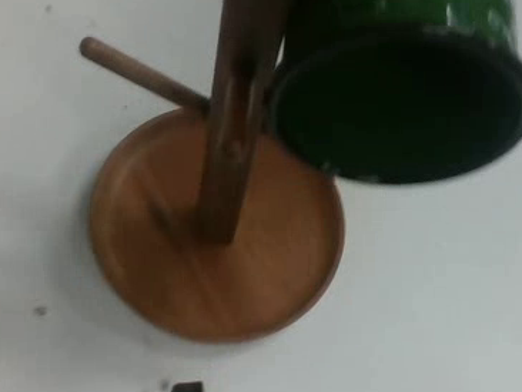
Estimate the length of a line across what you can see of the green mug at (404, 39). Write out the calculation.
True size ≈ 7.4 cm
Endpoints: (286, 29), (515, 49)
Size in the image = √((515 - 286)² + (49 - 29)²) = 230 px
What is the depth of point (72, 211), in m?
0.518
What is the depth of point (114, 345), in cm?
49.2
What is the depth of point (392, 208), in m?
0.542
